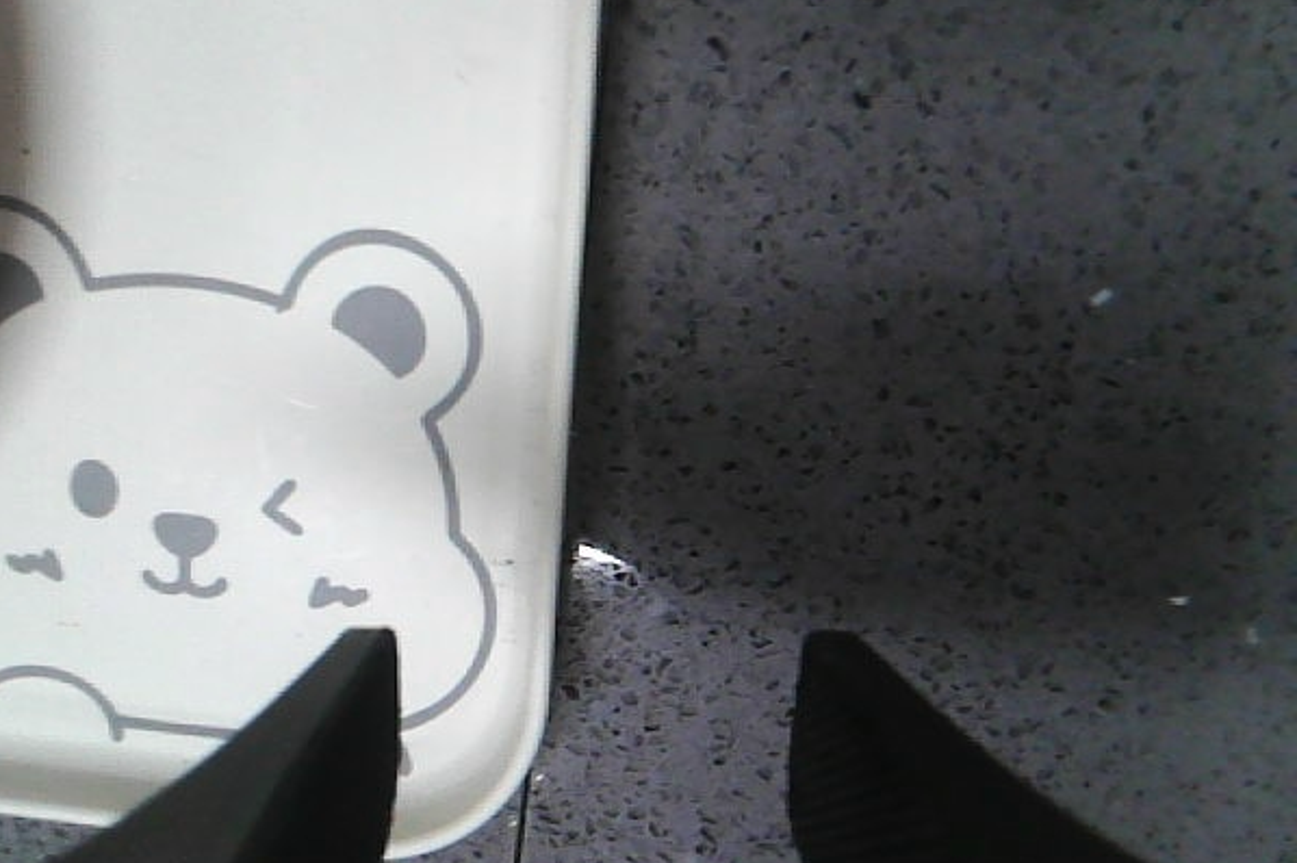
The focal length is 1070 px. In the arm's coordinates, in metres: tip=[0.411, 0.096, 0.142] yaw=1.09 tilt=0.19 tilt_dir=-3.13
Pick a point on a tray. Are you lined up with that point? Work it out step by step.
Tray: at (244, 365)
Going straight down, the gripper lands at: (633, 529)
Error right in the picture ≈ -0.068 m
Error up in the picture ≈ 0.027 m
Picture right, in the arm's axes = (cos(yaw), sin(yaw)) = (cos(1.09), sin(1.09)) = (0.462, 0.887)
Picture up, in the arm's axes = (-sin(yaw), cos(yaw)) = (-0.887, 0.462)
Move = error right × picture right + error up × picture up = -0.068 × (0.462, 0.887) + 0.027 × (-0.887, 0.462) = (-0.055, -0.048) m
Target = tip + move = (0.411, 0.096) + (-0.055, -0.048) = (0.356, 0.048) m
Length of the move = √((-0.055)² + (-0.048)²) = 0.073 m
Lined up (within 0.02 m)? 0.073 ≥ 0.02, so no
